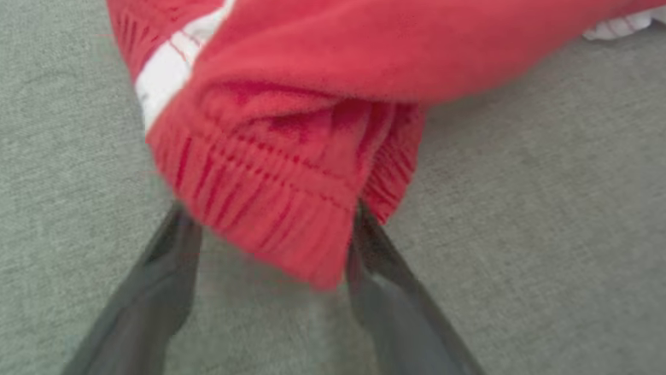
**Question:** Estimate the true distance between the point at (x=618, y=321) and the point at (x=323, y=101). In mm, please.
**Answer:** 100

**Question:** Estimate the true distance between the point at (x=520, y=159) and the point at (x=170, y=59). In mm, please.
**Answer:** 112

**Question:** Estimate the true distance between the point at (x=495, y=194) and the point at (x=534, y=155). In mm, please.
**Answer:** 22

**Question:** Can you tell how far the point at (x=323, y=101) is from the camera? In mm, please.
**Answer:** 80

**Question:** Can you tell me which is farther away, the point at (x=280, y=339) or the point at (x=495, y=194)?
**Answer:** point at (x=495, y=194)

